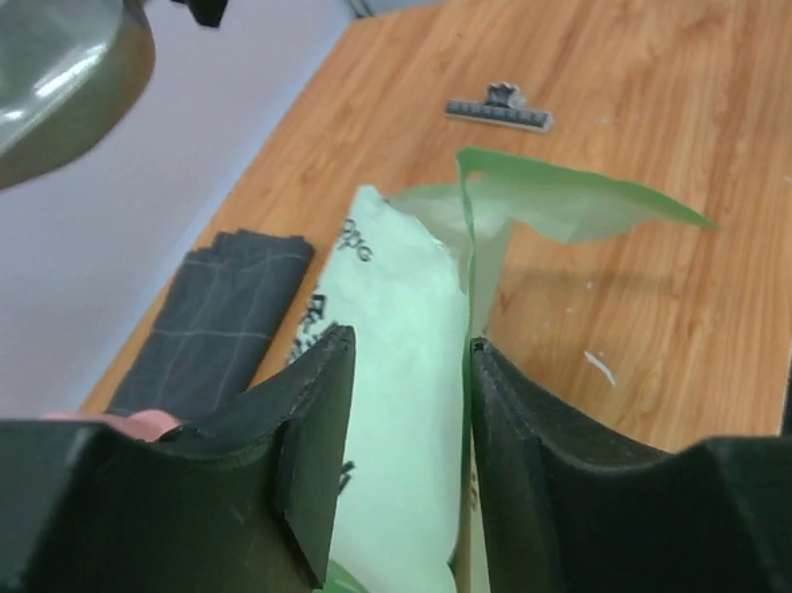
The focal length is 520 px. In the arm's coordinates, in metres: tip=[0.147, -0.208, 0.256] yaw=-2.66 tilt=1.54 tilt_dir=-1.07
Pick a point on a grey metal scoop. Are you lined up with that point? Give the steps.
Grey metal scoop: at (63, 43)
Where the gripper would land if lowered straight down: (598, 528)
Gap right in the image ~ -0.155 m
Gap up in the image ~ 0.166 m
Image right, in the arm's axes = (cos(yaw), sin(yaw)) = (cos(-2.66), sin(-2.66)) = (-0.886, -0.463)
Image up, in the arm's axes = (-sin(yaw), cos(yaw)) = (0.463, -0.886)
Move = gap right * image right + gap up * image up = -0.155 * (-0.886, -0.463) + 0.166 * (0.463, -0.886) = (0.214, -0.075) m
Target = tip + move = (0.147, -0.208) + (0.214, -0.075) = (0.361, -0.283) m
Distance to move = sqrt(0.214**2 + (-0.075)**2) = 0.227 m
Lined up (within 0.02 m)? 0.227 >= 0.02, so no
